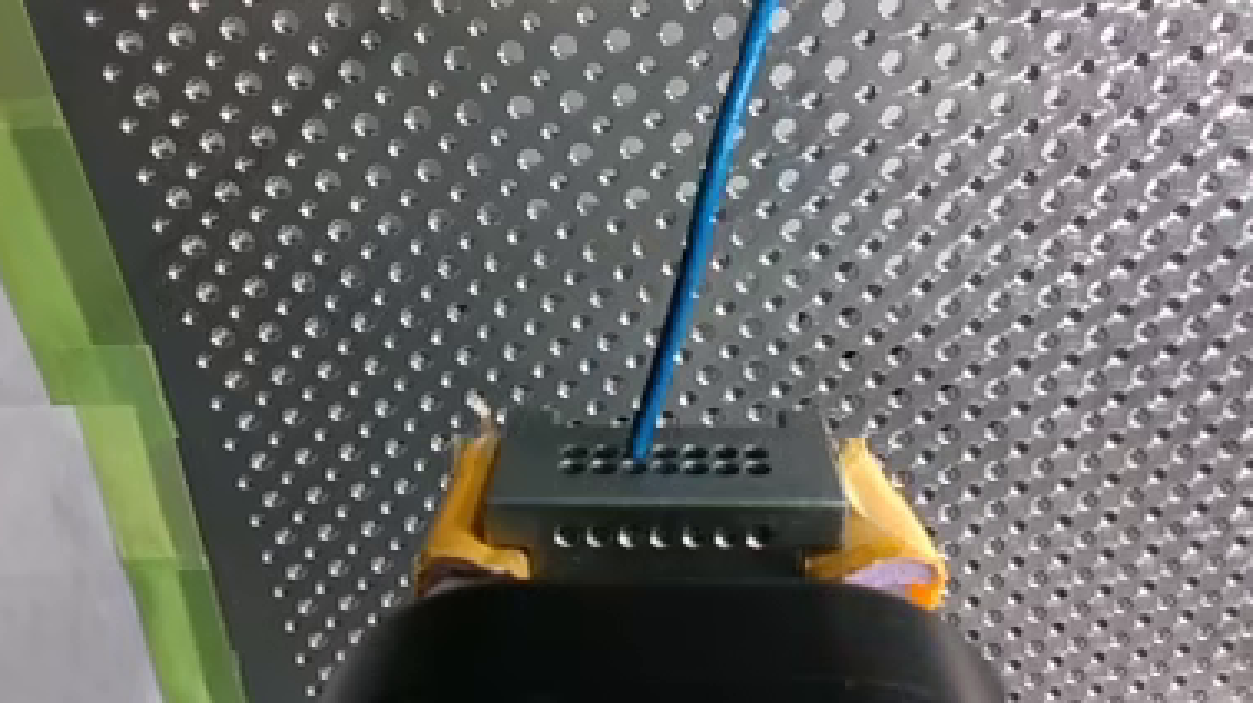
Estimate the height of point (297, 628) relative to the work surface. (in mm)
0 millimeters

